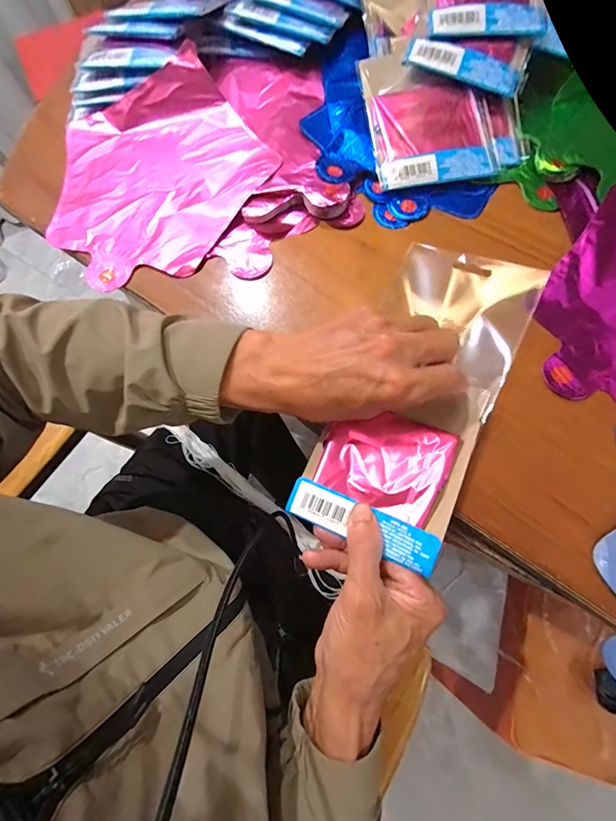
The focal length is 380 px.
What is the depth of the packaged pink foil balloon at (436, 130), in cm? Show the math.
Opposite edges: (399, 54), (423, 185)
True size ≈ 13.7 cm
Apparent size = √((423 - 399)² + (185 - 54)²) = 133 px
Distance from the camera = focal length · true size / apparent size = 380 · 13.7 / 133 = 39.1 cm
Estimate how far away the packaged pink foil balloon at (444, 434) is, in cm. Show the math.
Opposite edges: (501, 260), (384, 557)
True size ≈ 26.0 cm
Apparent size = √((501 - 384)² + (557 - 260)²) = 319 px
Distance from the camera = focal length · true size / apparent size = 380 · 26.0 / 319 = 31.0 cm
